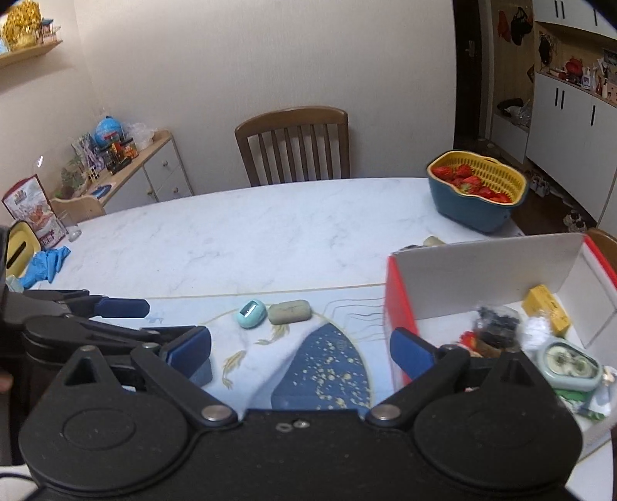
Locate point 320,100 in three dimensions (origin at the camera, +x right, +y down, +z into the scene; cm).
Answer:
(7.1, -67.5, 105.5)

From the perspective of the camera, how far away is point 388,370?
0.282m

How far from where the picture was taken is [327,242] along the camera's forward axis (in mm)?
447

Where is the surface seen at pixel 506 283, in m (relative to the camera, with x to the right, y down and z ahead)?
(0.244, 0.025, 0.281)

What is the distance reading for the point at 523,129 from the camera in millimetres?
1762

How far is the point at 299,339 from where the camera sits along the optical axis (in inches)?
12.95

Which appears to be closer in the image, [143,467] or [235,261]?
[143,467]

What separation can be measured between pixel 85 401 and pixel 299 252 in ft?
1.306

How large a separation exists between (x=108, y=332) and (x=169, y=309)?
0.259 m

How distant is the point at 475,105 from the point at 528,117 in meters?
0.745

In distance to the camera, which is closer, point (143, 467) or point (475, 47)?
point (143, 467)

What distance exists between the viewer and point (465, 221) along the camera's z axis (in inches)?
16.25

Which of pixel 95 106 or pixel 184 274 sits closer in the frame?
pixel 184 274

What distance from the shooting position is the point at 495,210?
35.2 cm

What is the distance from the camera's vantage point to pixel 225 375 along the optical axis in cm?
30.4

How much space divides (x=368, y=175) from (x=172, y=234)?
1009 mm

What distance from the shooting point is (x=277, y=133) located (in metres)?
1.112

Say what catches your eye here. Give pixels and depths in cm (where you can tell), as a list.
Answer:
- red box (399,308): 22.9 cm
- tape dispenser (568,364)
- teal egg-shaped sharpener (251,313): 34.3 cm
- black bead bag (495,322): 25.1 cm
- yellow pack (545,308): 25.0 cm
- patterned mat (324,370): 29.5 cm
